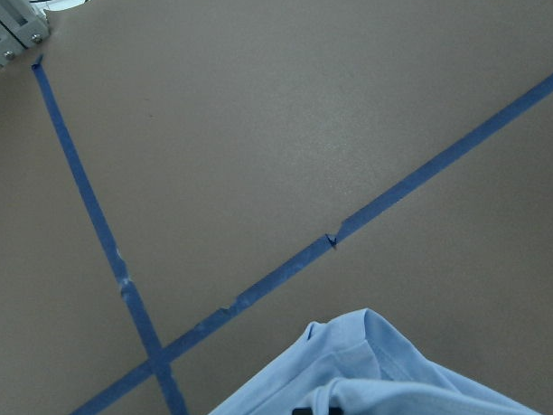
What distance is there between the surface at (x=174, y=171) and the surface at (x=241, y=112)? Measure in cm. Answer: Approx. 6.9 cm
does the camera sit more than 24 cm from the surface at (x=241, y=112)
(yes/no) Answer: Yes
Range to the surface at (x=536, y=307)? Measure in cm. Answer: Approx. 20.9 cm
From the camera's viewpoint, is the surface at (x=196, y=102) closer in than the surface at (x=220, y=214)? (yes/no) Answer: No
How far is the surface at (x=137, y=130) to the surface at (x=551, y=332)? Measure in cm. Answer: Approx. 31.7 cm
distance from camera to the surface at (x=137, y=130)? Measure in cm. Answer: Approx. 35.0 cm
